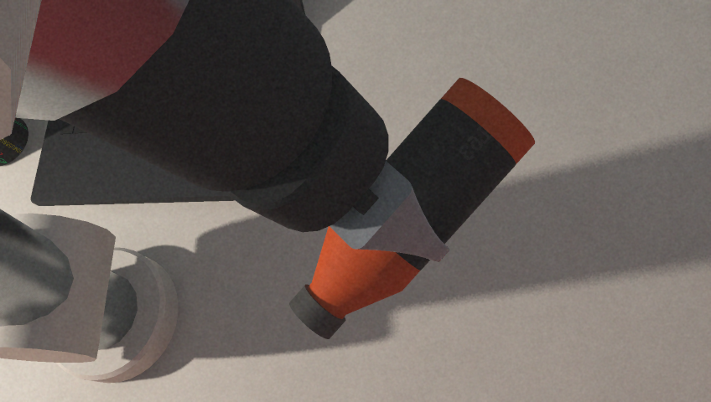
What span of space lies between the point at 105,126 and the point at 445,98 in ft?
0.727

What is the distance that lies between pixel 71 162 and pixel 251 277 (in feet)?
0.852

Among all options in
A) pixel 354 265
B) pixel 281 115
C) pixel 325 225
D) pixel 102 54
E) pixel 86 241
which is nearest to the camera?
pixel 102 54

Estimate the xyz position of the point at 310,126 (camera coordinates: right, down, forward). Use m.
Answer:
(-0.014, -0.023, 0.205)

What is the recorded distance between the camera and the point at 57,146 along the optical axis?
2.540 ft

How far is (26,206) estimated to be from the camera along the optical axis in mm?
769

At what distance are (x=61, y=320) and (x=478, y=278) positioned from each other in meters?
0.361

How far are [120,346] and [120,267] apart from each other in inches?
3.10

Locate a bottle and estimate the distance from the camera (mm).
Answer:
(444, 190), 342 mm

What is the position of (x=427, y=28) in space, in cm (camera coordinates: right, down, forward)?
(7.8, -18.7, 73.4)

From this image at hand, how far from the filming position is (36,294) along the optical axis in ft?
1.660

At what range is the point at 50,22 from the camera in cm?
12.4

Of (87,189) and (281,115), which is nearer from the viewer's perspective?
(281,115)

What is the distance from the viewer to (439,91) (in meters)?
0.705

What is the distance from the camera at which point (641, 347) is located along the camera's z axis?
0.578m

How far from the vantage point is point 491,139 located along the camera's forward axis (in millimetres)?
339

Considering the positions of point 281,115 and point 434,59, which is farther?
point 434,59

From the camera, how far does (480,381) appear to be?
597 mm
